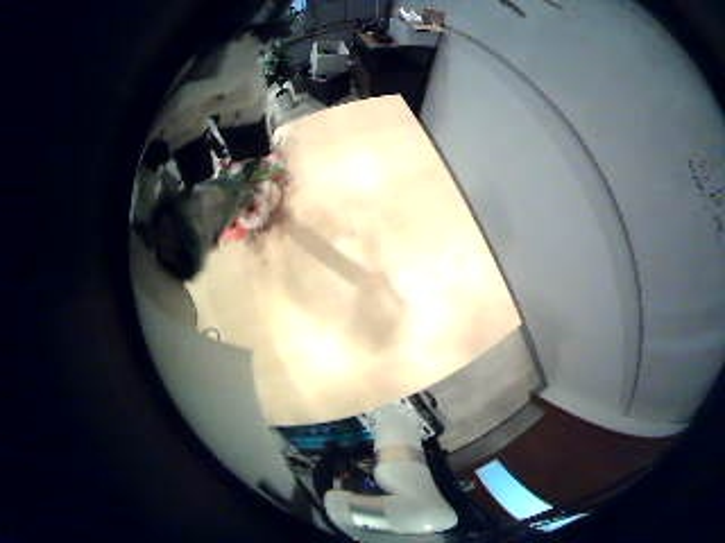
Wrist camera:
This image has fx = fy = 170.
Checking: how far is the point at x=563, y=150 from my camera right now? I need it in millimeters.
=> 476mm.
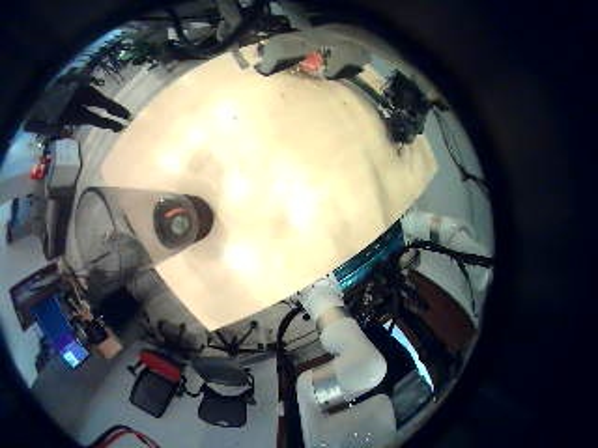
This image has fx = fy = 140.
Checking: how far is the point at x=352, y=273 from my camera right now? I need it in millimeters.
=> 392mm.
